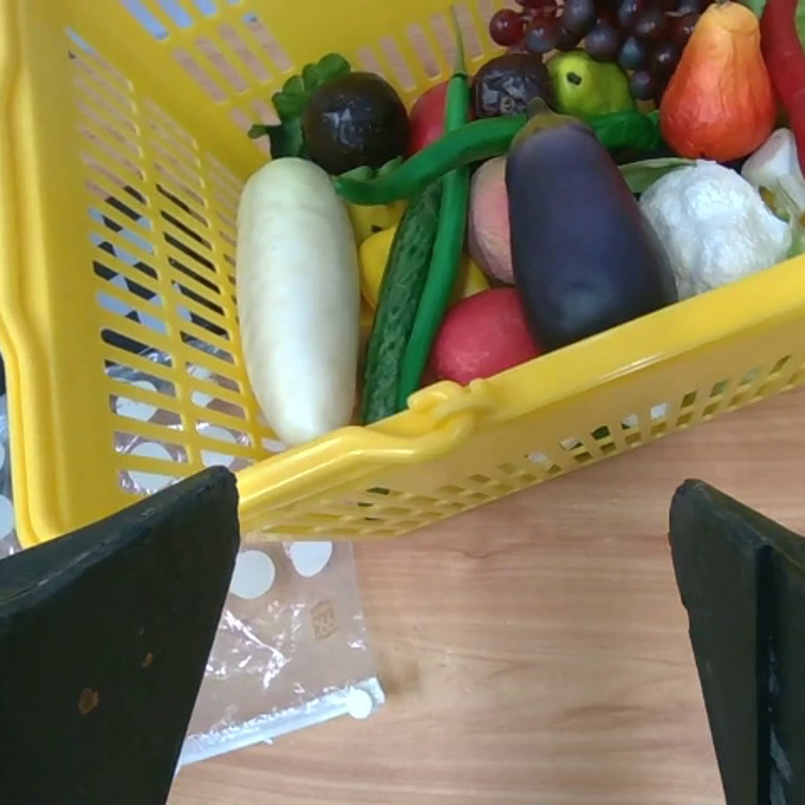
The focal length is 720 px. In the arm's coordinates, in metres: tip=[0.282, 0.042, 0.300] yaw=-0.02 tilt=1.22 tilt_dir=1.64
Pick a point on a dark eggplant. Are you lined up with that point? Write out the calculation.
Dark eggplant: at (594, 280)
Where the gripper would land if lowered straight down: (593, 589)
Gap right in the picture ≈ 0.022 m
Gap up in the picture ≈ 0.118 m
Picture right, in the arm's axes = (cos(yaw), sin(yaw)) = (cos(-0.02), sin(-0.02)) = (1.000, -0.020)
Picture up, in the arm's axes = (-sin(yaw), cos(yaw)) = (0.020, 1.000)
Move = gap right × picture right + gap up × picture up = 0.022 × (1.000, -0.020) + 0.118 × (0.020, 1.000) = (0.024, 0.118) m
New position = tip + move = (0.282, 0.042) + (0.024, 0.118) = (0.306, 0.160) m
Distance to move = √(0.024² + 0.118²) = 0.120 m
Lined up (within 0.02 m)? 0.120 ≥ 0.02, so no
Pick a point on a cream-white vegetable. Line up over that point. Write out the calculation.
Cream-white vegetable: at (297, 269)
Where the gripper would land if lowered straight down: (593, 589)
Gap right in the picture ≈ -0.127 m
Gap up in the picture ≈ 0.150 m
Picture right, in the arm's axes = (cos(yaw), sin(yaw)) = (cos(-0.02), sin(-0.02)) = (1.000, -0.020)
Picture up, in the arm's axes = (-sin(yaw), cos(yaw)) = (0.020, 1.000)
Move = gap right × picture right + gap up × picture up = -0.127 × (1.000, -0.020) + 0.150 × (0.020, 1.000) = (-0.124, 0.153) m
New position = tip + move = (0.282, 0.042) + (-0.124, 0.153) = (0.158, 0.195) m
Distance to move = √((-0.124)² + 0.153²) = 0.197 m
Lined up already (within 0.02 m)? 0.197 ≥ 0.02, so no
